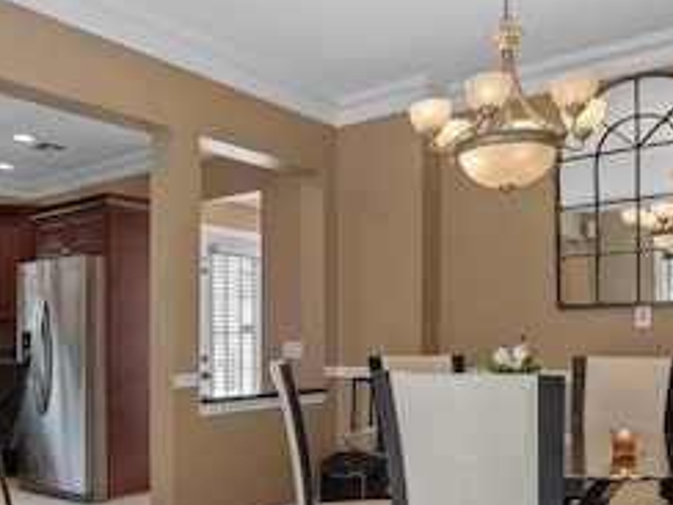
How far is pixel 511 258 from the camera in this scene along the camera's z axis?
175 inches

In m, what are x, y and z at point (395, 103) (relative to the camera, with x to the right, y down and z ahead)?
(0.32, -0.85, 4.69)

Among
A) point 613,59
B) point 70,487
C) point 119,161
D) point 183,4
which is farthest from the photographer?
point 119,161

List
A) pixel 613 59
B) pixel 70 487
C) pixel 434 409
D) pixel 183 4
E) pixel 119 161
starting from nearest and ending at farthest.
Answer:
pixel 434 409
pixel 183 4
pixel 613 59
pixel 70 487
pixel 119 161

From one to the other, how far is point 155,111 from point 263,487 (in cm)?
212

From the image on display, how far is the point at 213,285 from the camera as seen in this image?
21.3 feet

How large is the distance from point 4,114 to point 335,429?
2962 mm

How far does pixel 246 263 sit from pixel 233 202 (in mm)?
564

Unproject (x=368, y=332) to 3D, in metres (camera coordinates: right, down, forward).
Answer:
(0.17, 0.52, 4.65)

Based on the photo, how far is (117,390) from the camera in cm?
529

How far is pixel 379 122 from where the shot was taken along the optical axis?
4790 mm

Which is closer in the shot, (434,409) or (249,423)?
(434,409)

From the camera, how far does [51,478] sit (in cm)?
514

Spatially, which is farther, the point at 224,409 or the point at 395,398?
the point at 224,409

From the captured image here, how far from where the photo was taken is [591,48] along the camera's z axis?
4.18 meters

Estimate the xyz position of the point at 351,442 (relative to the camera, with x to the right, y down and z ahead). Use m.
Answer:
(0.05, 0.76, 2.85)

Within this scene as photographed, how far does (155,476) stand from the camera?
142 inches

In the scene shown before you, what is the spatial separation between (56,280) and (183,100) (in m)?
2.21

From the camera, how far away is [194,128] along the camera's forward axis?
12.8 feet

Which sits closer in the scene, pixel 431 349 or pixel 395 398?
pixel 395 398

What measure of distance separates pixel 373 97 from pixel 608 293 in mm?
1786

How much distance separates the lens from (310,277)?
4.80m

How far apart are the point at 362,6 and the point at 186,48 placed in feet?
2.94
